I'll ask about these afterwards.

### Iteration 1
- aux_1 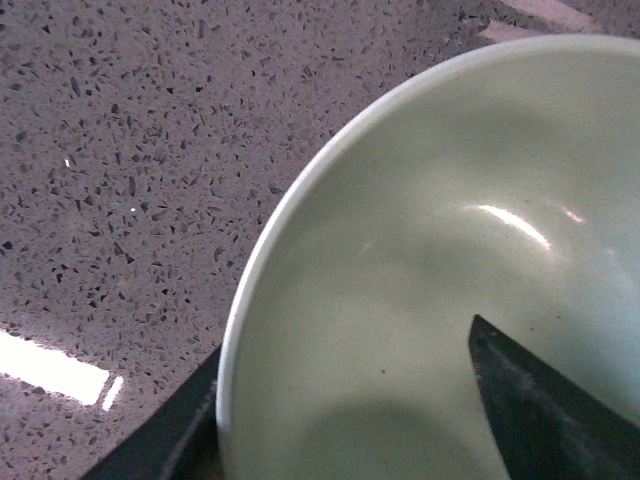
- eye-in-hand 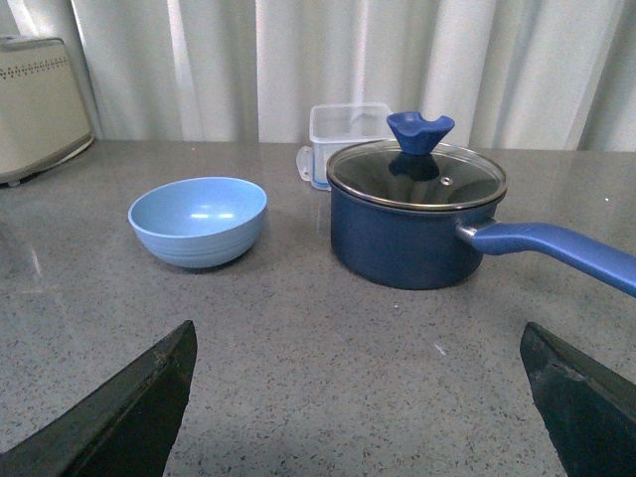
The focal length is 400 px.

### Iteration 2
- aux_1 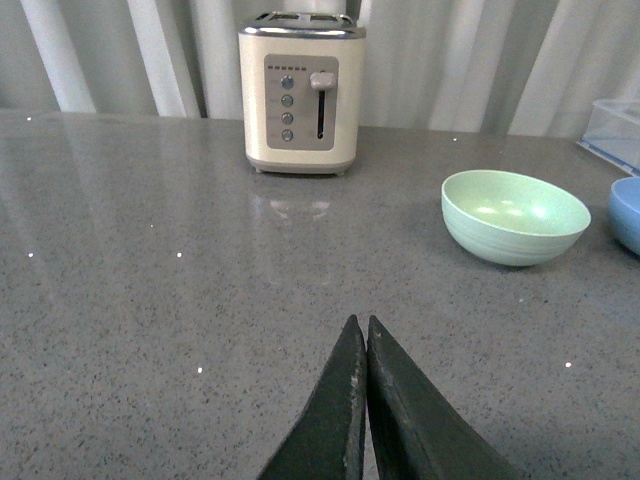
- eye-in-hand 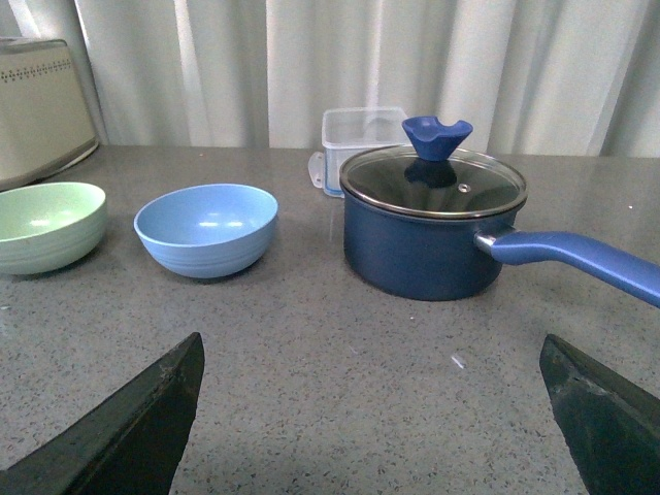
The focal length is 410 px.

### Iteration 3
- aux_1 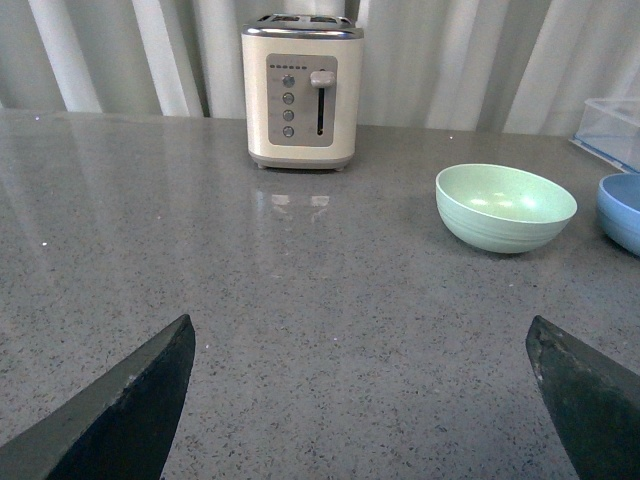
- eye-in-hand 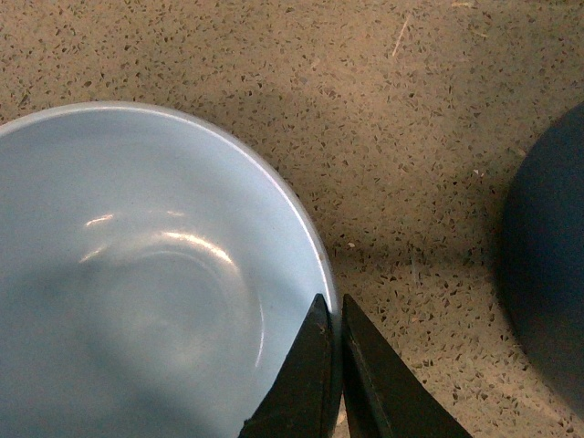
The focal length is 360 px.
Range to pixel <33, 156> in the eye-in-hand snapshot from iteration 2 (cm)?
Around 59.1 centimetres.
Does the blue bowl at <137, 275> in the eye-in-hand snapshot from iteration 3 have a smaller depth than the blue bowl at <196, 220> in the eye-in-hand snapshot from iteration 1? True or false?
True.
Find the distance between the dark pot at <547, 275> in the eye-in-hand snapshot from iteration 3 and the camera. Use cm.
Around 11.7 centimetres.
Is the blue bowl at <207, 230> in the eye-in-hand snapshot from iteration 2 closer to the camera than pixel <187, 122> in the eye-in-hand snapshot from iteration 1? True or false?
True.
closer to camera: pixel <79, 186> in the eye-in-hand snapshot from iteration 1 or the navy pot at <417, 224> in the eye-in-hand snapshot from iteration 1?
The navy pot at <417, 224> in the eye-in-hand snapshot from iteration 1.
